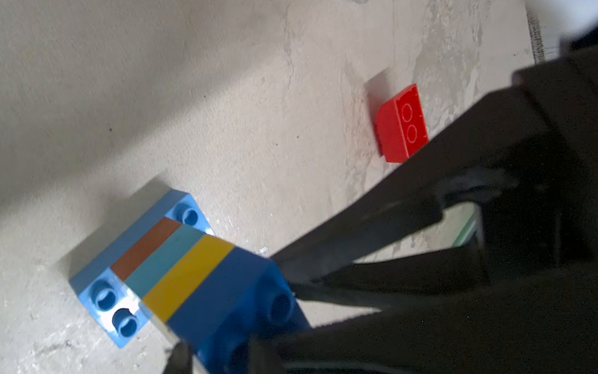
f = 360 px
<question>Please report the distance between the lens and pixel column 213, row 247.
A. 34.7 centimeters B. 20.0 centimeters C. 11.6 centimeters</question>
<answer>C</answer>
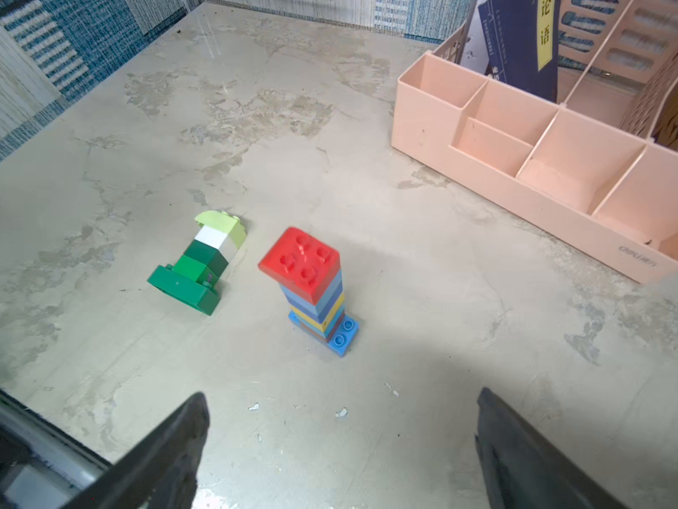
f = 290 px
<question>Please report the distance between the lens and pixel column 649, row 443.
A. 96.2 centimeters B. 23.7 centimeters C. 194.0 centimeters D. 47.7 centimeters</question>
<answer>B</answer>
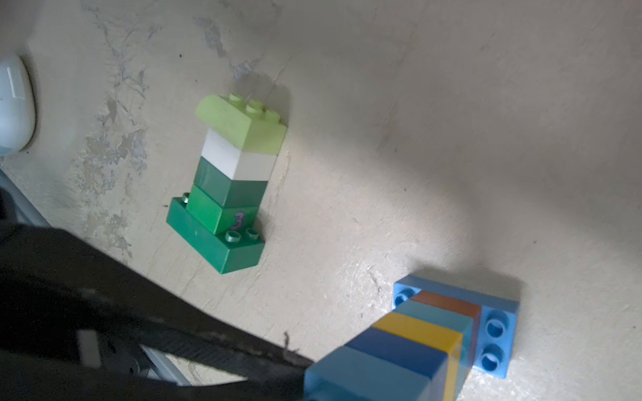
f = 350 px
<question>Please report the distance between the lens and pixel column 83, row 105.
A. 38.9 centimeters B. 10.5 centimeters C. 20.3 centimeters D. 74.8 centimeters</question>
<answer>A</answer>
